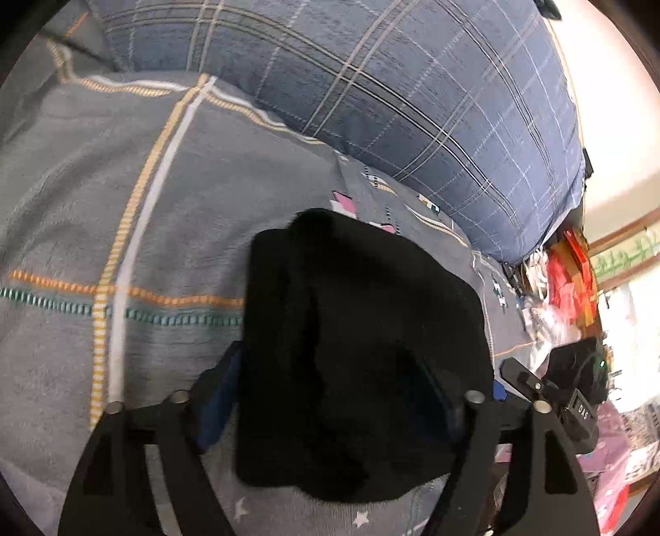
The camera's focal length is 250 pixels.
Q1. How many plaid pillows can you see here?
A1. Just one.

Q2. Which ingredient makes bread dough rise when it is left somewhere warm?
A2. Yeast.

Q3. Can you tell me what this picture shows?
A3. A bundled piece of black cloth lies on a grey patterned bedspread in front of a blue plaid pillow, with dark gripper parts reaching in from the bottom and some colourful clutter off to the right.

Q4. If you measured from the camera, how much farther would the large blue plaid pillow seen at (413, 91) be than the point seen at (355, 355)?
A4. about 11.6 centimetres

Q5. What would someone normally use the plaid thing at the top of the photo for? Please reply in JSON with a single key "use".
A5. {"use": "resting the head on while lying down or sleeping"}

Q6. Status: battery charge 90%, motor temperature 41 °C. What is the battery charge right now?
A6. The battery charge is 90%.

Q7. Is the surface at (453, 393) farther from the camera than the surface at (422, 324), or is it the other way around?
A7. the surface at (422, 324)

